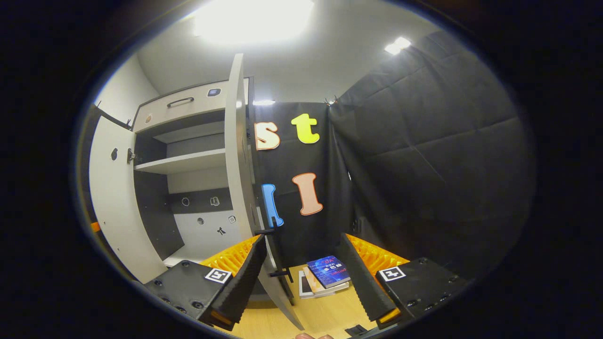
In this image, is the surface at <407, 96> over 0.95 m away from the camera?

Nope

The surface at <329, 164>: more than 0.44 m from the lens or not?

Yep

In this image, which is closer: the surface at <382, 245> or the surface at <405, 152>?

Should be the surface at <405, 152>.

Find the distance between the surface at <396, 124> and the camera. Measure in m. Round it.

It's roughly 0.59 m from the lens.

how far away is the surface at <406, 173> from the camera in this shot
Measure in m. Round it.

Its depth is about 0.57 m.

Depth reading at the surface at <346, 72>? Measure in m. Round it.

Maybe 1.21 m.

